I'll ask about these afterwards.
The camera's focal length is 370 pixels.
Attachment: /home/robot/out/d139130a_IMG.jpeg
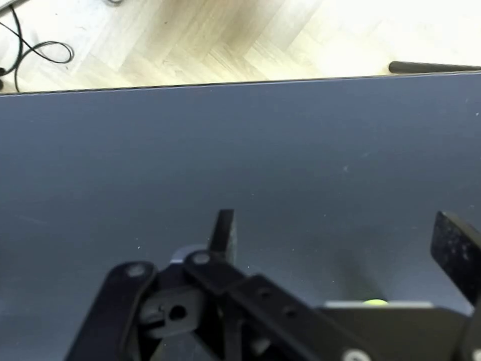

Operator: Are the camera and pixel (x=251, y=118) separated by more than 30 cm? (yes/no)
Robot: yes
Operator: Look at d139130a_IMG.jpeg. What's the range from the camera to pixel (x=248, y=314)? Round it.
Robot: 9 cm
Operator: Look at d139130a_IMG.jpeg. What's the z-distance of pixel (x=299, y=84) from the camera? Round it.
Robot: 46 cm
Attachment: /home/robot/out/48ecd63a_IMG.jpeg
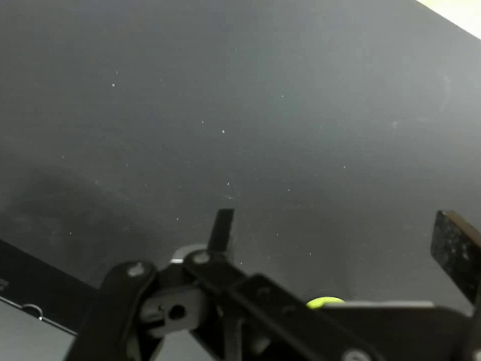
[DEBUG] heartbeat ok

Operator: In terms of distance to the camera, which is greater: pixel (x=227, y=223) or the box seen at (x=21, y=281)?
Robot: the box seen at (x=21, y=281)
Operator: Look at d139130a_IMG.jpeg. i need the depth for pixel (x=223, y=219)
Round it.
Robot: 15 cm
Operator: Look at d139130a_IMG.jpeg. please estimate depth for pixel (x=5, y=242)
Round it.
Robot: 51 cm
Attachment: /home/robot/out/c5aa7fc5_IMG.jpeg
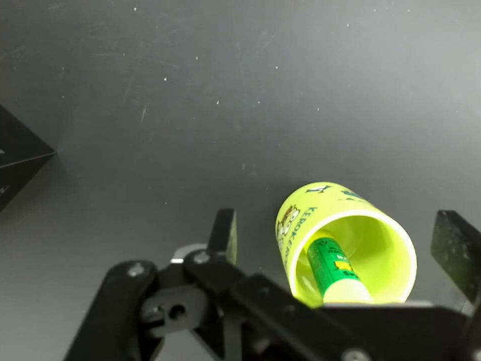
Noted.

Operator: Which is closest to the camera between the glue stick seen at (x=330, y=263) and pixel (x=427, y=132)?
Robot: the glue stick seen at (x=330, y=263)
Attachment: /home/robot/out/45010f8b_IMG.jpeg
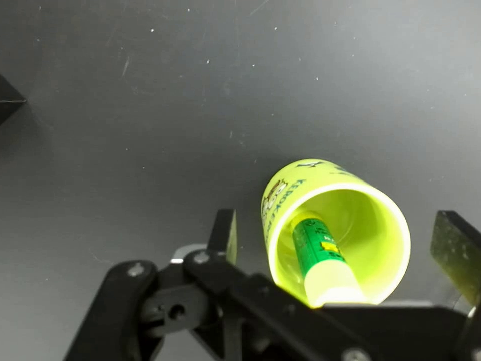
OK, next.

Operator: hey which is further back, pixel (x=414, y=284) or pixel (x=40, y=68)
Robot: pixel (x=414, y=284)
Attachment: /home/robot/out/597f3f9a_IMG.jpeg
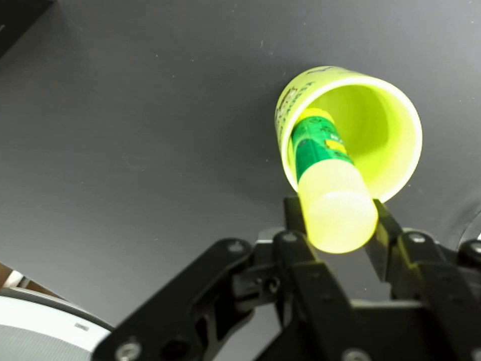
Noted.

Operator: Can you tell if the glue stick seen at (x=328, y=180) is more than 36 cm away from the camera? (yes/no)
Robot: no
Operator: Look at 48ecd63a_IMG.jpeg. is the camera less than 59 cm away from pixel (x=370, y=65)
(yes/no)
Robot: yes
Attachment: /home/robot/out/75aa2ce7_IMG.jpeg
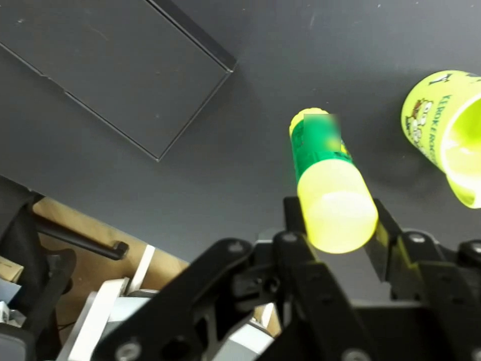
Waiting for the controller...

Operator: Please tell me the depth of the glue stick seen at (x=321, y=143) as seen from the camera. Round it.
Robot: 18 cm
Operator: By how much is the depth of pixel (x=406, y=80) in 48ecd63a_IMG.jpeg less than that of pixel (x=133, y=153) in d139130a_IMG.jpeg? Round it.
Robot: 8 cm
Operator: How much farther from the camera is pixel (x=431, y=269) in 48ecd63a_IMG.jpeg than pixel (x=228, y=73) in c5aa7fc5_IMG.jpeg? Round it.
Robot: 15 cm
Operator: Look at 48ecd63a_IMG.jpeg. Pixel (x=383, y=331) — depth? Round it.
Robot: 8 cm
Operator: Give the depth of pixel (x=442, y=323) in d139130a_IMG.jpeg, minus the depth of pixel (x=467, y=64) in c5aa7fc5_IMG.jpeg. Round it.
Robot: -22 cm
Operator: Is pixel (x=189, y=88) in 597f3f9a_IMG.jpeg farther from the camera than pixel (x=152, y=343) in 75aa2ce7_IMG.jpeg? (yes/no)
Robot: yes
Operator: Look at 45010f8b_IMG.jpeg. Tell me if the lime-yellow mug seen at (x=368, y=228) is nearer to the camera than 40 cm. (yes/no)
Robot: yes
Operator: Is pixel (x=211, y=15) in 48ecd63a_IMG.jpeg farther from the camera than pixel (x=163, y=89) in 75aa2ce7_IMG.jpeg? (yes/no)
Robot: yes
